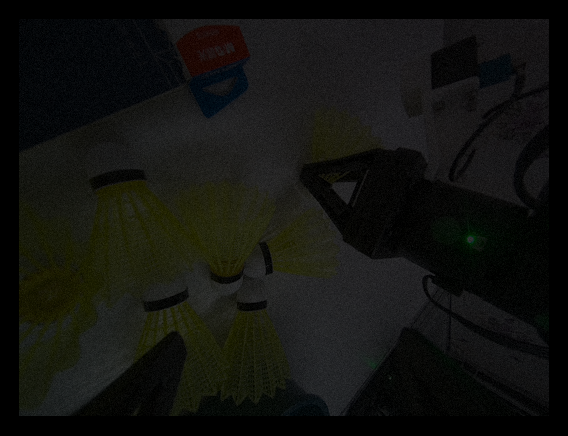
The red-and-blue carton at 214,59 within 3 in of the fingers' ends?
no

